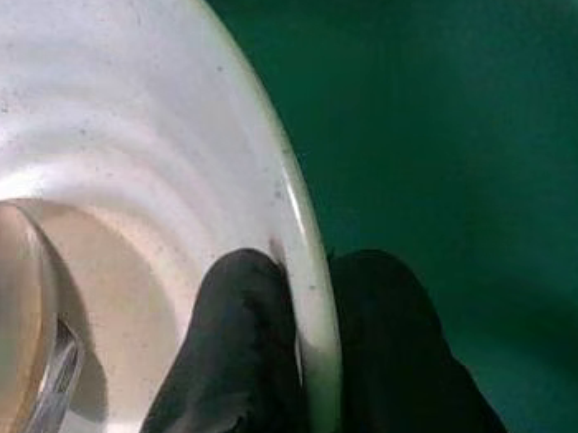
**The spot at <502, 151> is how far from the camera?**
The depth is 11.5 centimeters.

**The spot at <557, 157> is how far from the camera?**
The depth is 11.0 centimeters.

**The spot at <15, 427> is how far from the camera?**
The depth is 12.2 centimeters.

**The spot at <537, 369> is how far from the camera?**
The depth is 10.6 centimeters.

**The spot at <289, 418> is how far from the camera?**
The depth is 6.5 centimeters.

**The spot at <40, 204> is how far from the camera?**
The depth is 14.4 centimeters.

